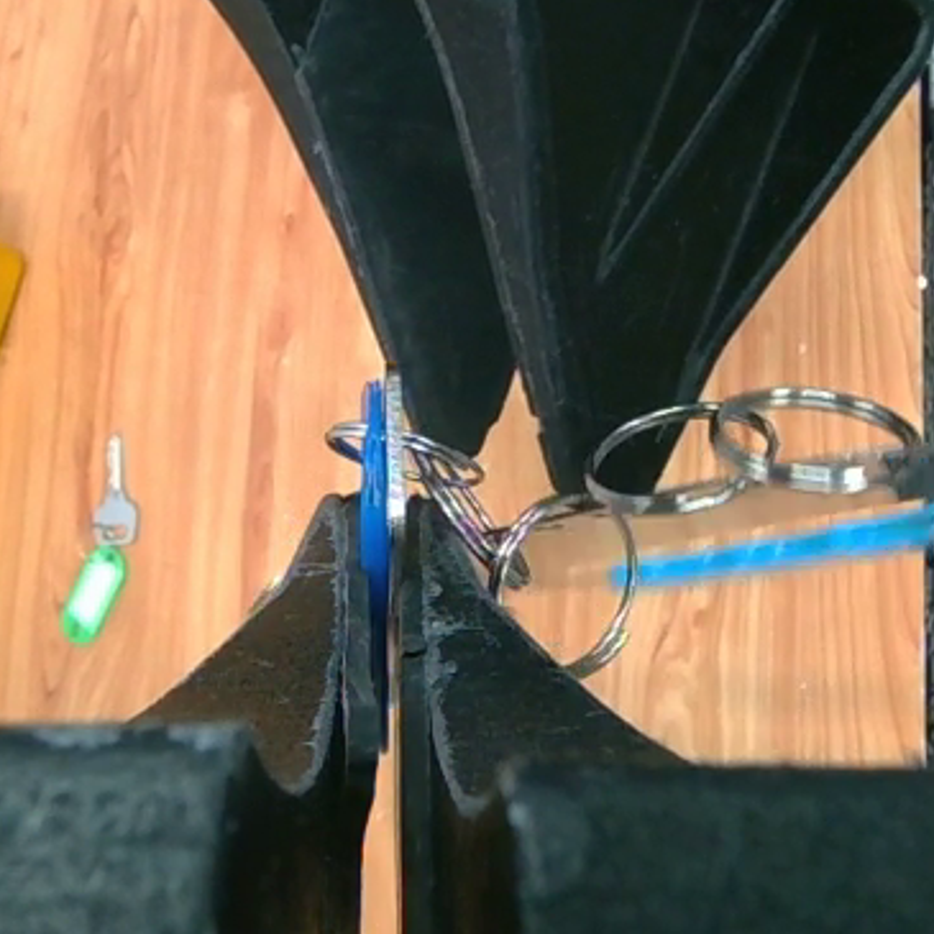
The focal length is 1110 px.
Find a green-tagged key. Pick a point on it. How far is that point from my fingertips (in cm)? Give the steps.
Where the fingertips would meet: pixel (386, 522), depth ~ 14.9 cm
Green-tagged key: pixel (101, 579), depth ~ 51.3 cm
Forward = object depth - fingertip depth = 51.3 - 14.9 = 36.4 cm
Right of the fingertips ~ -13.6 cm
Down from the fingertips ~ 7.0 cm
Total distance = sqrt(forward**2 + right**2 + down**2) = sqrt(36.4**2 + (-13.6)**2 + 7.0**2) = 39.5 cm
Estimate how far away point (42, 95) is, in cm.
58.3
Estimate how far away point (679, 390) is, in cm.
15.4
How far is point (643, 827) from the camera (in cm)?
3.2
